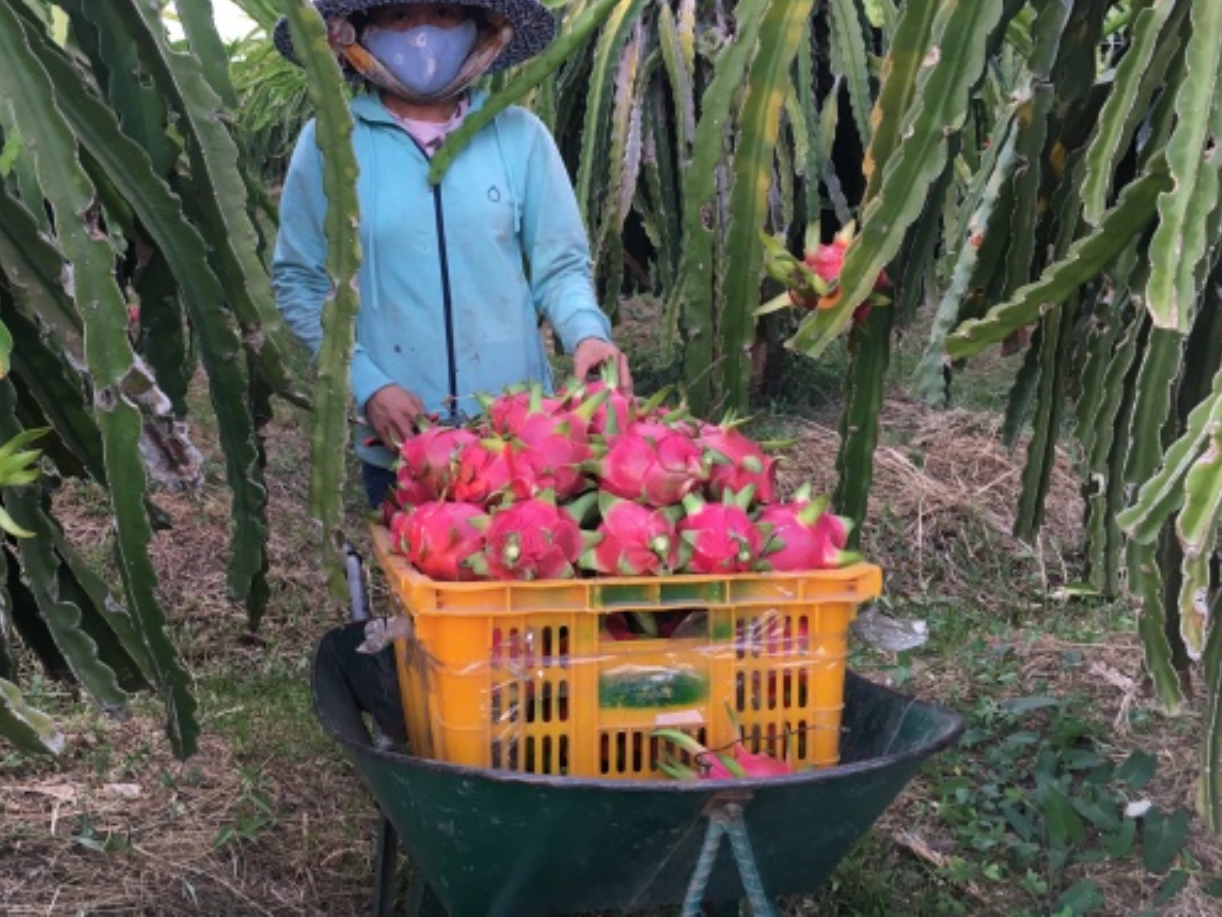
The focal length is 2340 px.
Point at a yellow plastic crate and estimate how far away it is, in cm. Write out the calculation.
Position in the image: (617, 684)
Endpoints: (400, 674), (843, 659)
Apparent span = sqrt((843 - 400)**2 + (674 - 659)**2) = 443 px
Real span ~ 48.6 cm
Distance = focal length * real span / apparent span = 2340 * 48.6 / 443 = 256.7 cm
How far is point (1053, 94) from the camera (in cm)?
291.2
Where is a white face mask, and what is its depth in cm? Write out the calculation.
Position in the image: (422, 55)
Endpoints: (370, 52), (469, 52)
Apparent span = 469 - 370 = 99 px
Real span ~ 14.5 cm
Distance = focal length * real span / apparent span = 2340 * 14.5 / 99 = 342.7 cm
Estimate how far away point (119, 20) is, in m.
2.66
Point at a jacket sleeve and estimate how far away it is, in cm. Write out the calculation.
Position in the image: (311, 262)
Endpoints: (299, 136), (360, 410)
Apparent span = sqrt((360 - 299)**2 + (410 - 136)**2) = 281 px
Real span ~ 41.3 cm
Distance = focal length * real span / apparent span = 2340 * 41.3 / 281 = 343.9 cm
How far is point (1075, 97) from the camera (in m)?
2.97
